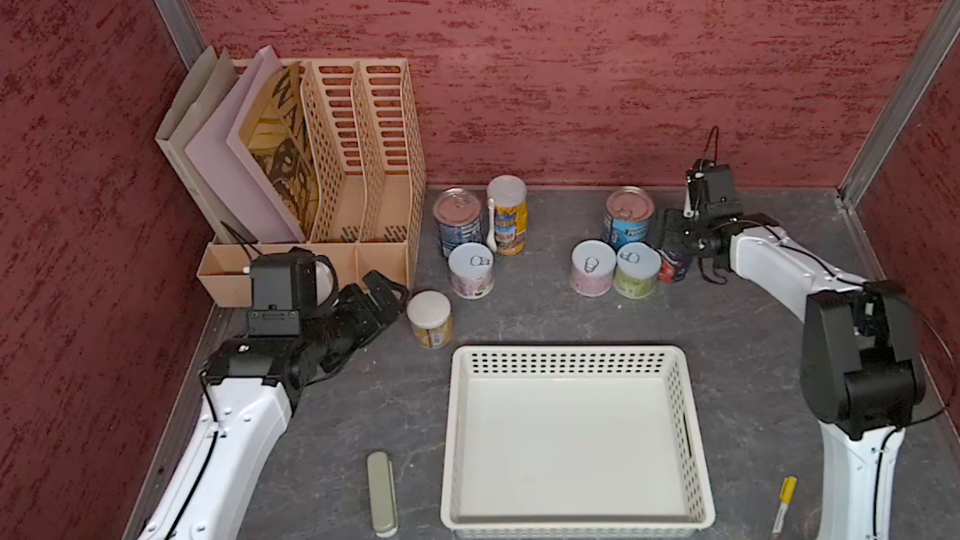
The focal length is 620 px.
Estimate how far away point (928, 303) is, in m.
1.045
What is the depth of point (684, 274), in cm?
107.4
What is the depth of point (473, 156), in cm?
121.3
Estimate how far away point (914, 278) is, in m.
1.082
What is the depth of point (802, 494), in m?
0.867
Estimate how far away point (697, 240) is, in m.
0.813
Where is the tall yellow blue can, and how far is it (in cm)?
(507, 200), 103.1 cm
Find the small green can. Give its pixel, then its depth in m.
(637, 263), 1.045 m
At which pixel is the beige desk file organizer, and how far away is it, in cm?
(368, 113), 111.9 cm
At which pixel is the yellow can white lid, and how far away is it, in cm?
(429, 312), 96.4 cm
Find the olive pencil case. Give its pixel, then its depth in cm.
(381, 479), 84.0 cm
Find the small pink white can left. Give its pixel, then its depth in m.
(471, 264), 1.042 m
